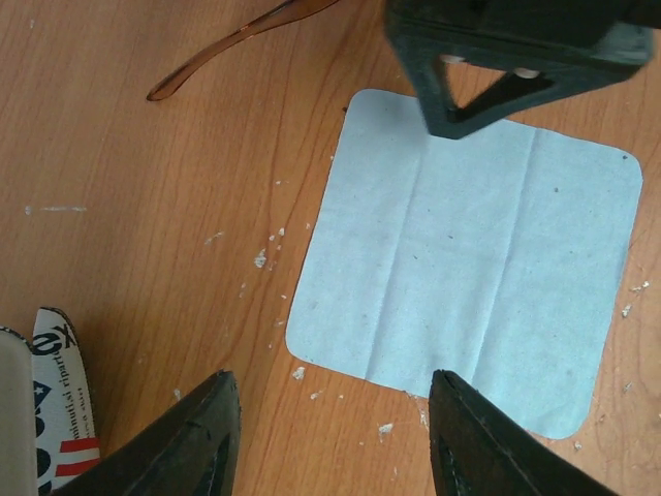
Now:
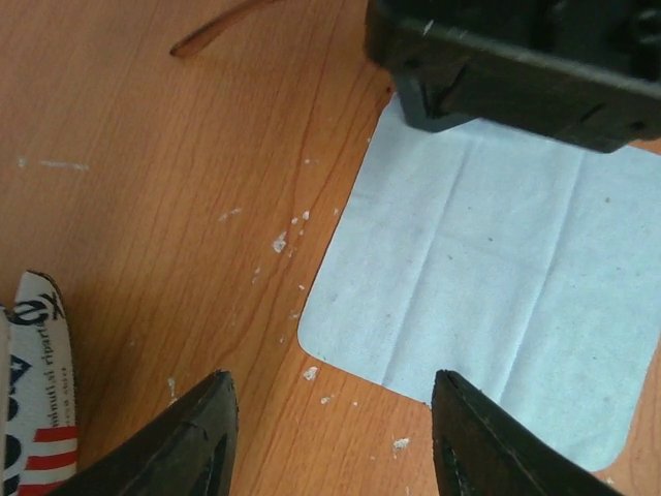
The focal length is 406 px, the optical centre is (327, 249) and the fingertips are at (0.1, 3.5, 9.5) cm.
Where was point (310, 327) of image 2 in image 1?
[295, 334]
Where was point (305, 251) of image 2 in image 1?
[283, 264]
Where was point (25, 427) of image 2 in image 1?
[51, 441]
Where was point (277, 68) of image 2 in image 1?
[243, 101]
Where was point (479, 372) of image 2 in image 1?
[452, 359]
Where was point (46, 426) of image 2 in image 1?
[70, 438]
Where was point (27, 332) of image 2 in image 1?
[45, 360]
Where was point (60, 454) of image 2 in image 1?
[84, 461]
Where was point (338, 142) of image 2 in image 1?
[304, 162]
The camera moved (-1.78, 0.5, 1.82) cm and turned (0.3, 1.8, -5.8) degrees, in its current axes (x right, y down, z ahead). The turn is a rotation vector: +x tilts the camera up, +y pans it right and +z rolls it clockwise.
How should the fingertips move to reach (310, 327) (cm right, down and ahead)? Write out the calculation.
Match in image 1: (295, 334)
Lens distortion: small
Without the rotation = (295, 334) rotated by (-0.3, -1.8, 5.8) degrees = (274, 332)
Shift in x = 274 - 310 = -36 px
Pixels from centre = 274 - 327 = -53 px
Depth = (focal length * move right - pixels from centre * move ahead) / shift = (406 * (-1.78) - (-53) * 1.82) / (-36) = (-722.68 - (-96.46)) / (-36) = -626.22 / (-36) = 17.4 cm
Right of the camera = (x - centre x) * depth / focal length = (310 - 327) * 17.4 / 406 = -0.7 cm
Down from the camera = (y - centre y) * depth / focal length = (327 - 249) * 17.4 / 406 = 3.3 cm
From the fingertips = (right, down, depth) - fingertips = (-0.7, 3.3, 17.4) - (0.1, 3.5, 9.5) = (-0.8, -0.2, 7.9) cm
Between the fingers? no
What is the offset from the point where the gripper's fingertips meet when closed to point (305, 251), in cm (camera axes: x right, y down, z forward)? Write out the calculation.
Match in image 1: (283, 264)
Lens distortion: small
Without the rotation = (283, 264) rotated by (-0.3, -1.8, 5.8) degrees = (269, 261)
Shift in x = 269 - 305 = -36 px
Pixels from centre = 269 - 327 = -58 px
Depth = (focal length * move right - pixels from centre * move ahead) / shift = (406 * (-1.78) - (-58) * 1.82) / (-36) = (-722.68 - (-105.56)) / (-36) = -617.12 / (-36) = 17.1 cm
Right of the camera = (x - centre x) * depth / focal length = (305 - 327) * 17.1 / 406 = -0.9 cm
Down from the camera = (y - centre y) * depth / focal length = (251 - 249) * 17.1 / 406 = 0.1 cm
From the fingertips = (right, down, depth) - fingertips = (-0.9, 0.1, 17.1) - (0.1, 3.5, 9.5) = (-1.0, -3.4, 7.6) cm
Between the fingers? no
